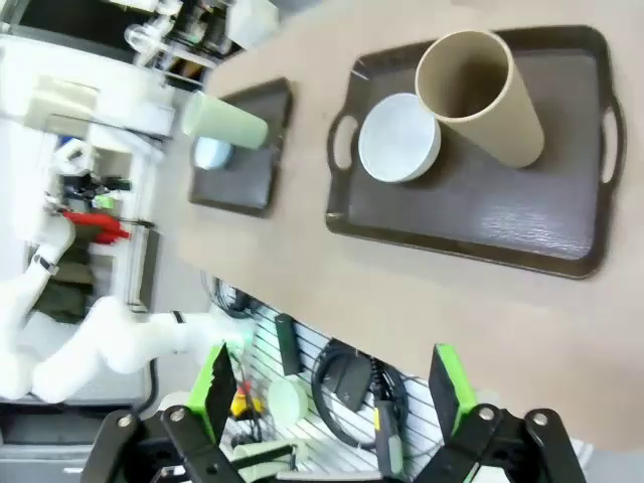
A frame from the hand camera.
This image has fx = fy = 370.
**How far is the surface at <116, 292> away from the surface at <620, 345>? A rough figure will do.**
15 feet.

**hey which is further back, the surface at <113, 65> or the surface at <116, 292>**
The surface at <116, 292>.

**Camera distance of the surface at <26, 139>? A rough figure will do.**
9 feet.

